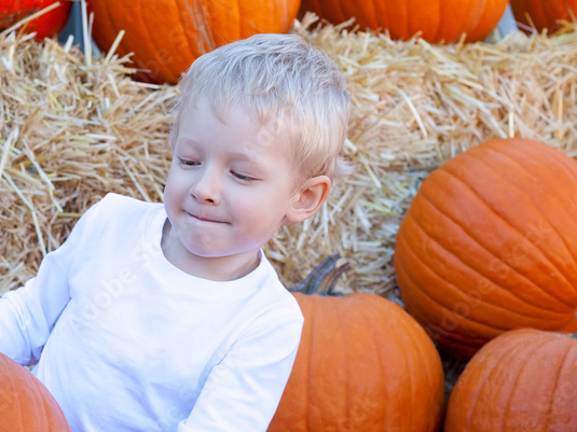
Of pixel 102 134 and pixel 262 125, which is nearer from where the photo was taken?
pixel 262 125

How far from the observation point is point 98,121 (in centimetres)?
266

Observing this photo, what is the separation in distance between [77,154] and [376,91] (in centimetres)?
94

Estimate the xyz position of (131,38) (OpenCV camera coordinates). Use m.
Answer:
(-0.46, -0.52, 2.88)

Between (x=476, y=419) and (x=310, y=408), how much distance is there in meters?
0.41

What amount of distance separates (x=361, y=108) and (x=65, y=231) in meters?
0.95

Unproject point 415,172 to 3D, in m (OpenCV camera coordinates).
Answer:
(0.39, -0.13, 3.02)

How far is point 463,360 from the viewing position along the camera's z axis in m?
2.92

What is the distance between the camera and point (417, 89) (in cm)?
304

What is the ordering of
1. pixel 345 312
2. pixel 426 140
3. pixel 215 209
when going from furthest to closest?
1. pixel 426 140
2. pixel 345 312
3. pixel 215 209

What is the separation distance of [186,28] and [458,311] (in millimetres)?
1119

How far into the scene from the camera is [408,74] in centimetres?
303

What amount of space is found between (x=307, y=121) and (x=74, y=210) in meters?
1.11

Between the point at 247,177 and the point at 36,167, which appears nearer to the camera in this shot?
the point at 247,177

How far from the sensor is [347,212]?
2927 millimetres

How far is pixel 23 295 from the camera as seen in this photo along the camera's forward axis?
6.48 ft

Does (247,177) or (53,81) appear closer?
(247,177)

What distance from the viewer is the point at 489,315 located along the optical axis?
106 inches

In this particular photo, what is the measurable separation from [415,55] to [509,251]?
2.50 feet

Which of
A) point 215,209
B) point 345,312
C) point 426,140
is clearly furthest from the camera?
point 426,140

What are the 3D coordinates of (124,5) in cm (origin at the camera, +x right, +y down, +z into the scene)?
(-48, -61, 285)

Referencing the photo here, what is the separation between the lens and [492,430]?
2335 millimetres

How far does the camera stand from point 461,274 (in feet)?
8.81
